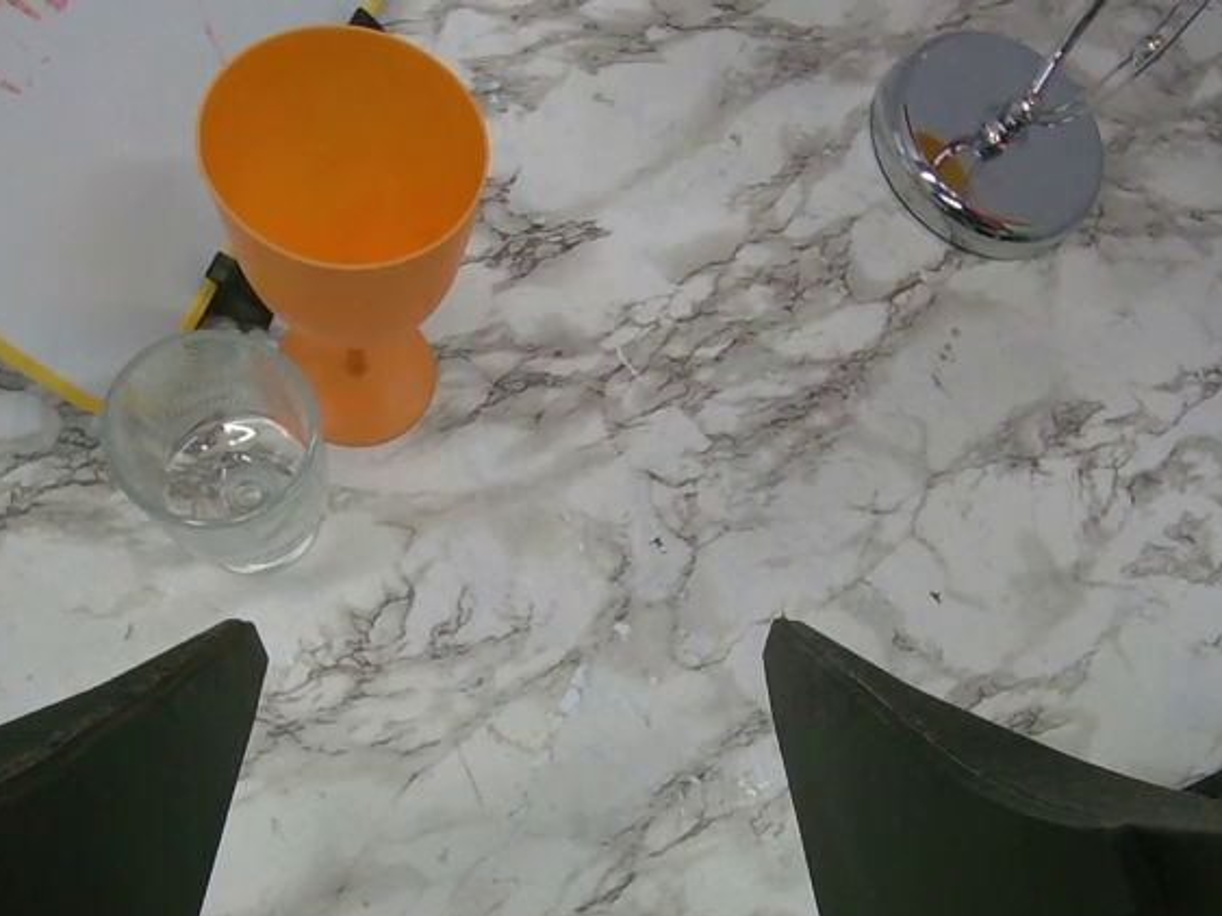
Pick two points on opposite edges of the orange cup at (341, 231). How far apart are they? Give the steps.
Real size ≈ 8.3 cm
Edges: (247, 279), (486, 160)
Apparent size = √((486 − 247)² + (279 − 160)²) = 267 px
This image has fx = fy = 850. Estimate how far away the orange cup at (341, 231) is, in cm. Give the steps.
Depth = focal length × real size / apparent size = 850 × 8.3 / 267 = 26.4 cm
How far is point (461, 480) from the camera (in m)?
0.41
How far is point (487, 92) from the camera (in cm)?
45.8
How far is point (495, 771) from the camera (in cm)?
37.8
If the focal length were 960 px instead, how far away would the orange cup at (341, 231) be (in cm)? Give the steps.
Depth = focal length × real size / apparent size = 960 × 8.3 / 267 = 29.8 cm
